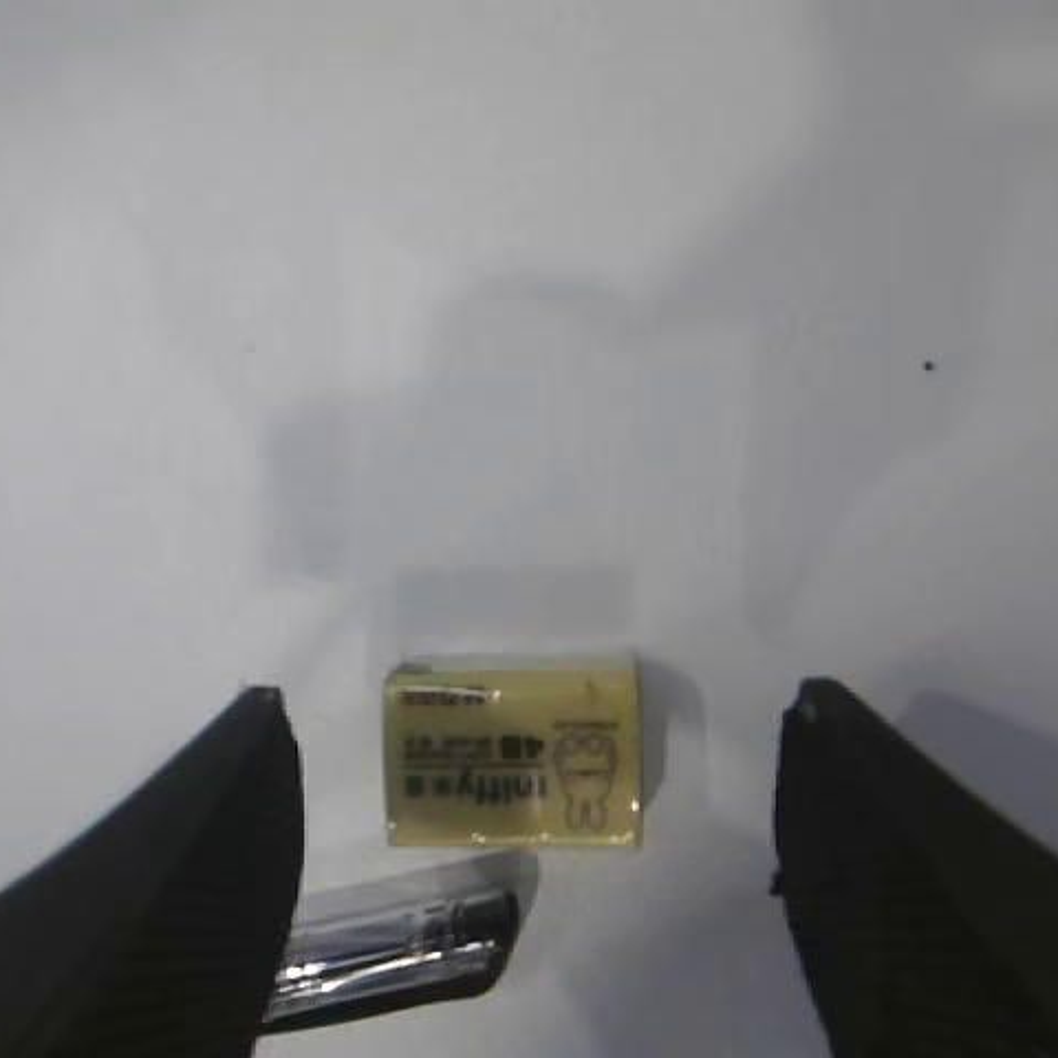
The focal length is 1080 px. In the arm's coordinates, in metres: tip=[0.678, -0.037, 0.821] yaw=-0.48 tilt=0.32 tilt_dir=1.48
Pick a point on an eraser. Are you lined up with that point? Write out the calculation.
Eraser: at (512, 752)
Spot straight below the gripper: (542, 681)
Gap right in the picture ≈ -0.003 m
Gap up in the picture ≈ -0.009 m
Picture right, in the arm's axes = (cos(yaw), sin(yaw)) = (cos(-0.48), sin(-0.48)) = (0.887, -0.462)
Picture up, in the arm's axes = (-sin(yaw), cos(yaw)) = (0.462, 0.887)
Move = gap right × picture right + gap up × picture up = -0.003 × (0.887, -0.462) + (-0.009) × (0.462, 0.887) = (-0.007, -0.007) m
New position = tip + move = (0.678, -0.037) + (-0.007, -0.007) = (0.671, -0.044) m
Length of the move = √((-0.007)² + (-0.007)²) = 0.010 m
Lined up (within 0.02 m)? 0.010 < 0.02, so yes
